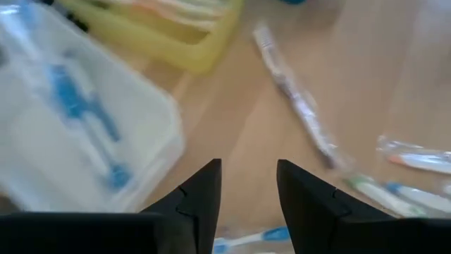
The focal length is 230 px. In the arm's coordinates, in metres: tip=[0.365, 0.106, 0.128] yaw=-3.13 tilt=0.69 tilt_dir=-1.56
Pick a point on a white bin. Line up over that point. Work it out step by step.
White bin: pixel (49, 183)
Spot straight below the gripper: (238, 191)
Error right in the picture: about -0.198 m
Error up in the picture: about 0.008 m
Picture right, in the arm's axes = (cos(yaw), sin(yaw)) = (cos(-3.13), sin(-3.13)) = (-1.000, -0.012)
Picture up, in the arm's axes = (-sin(yaw), cos(yaw)) = (0.012, -1.000)
Move = error right * picture right + error up * picture up = -0.198 * (-1.000, -0.012) + 0.008 * (0.012, -1.000) = (0.198, -0.006) m
Target = tip + move = (0.365, 0.106) + (0.198, -0.006) = (0.563, 0.100) m
Length of the move = sqrt(0.198^2 + (-0.006)^2) = 0.198 m
Lined up already (within 0.02 m)? 0.198 >= 0.02, so no
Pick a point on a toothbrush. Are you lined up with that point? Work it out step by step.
Toothbrush: pixel (277, 67)
Spot straight below the gripper: (238, 191)
Error right in the picture: about 0.049 m
Error up in the picture: about 0.141 m
Picture right, in the arm's axes = (cos(yaw), sin(yaw)) = (cos(-3.13), sin(-3.13)) = (-1.000, -0.012)
Picture up, in the arm's axes = (-sin(yaw), cos(yaw)) = (0.012, -1.000)
Move = error right * picture right + error up * picture up = 0.049 * (-1.000, -0.012) + 0.141 * (0.012, -1.000) = (-0.047, -0.142) m
Target = tip + move = (0.365, 0.106) + (-0.047, -0.142) = (0.318, -0.036) m
Length of the move = sqrt((-0.047)^2 + (-0.142)^2) = 0.150 m
Lined up (within 0.02 m)? 0.150 >= 0.02, so no
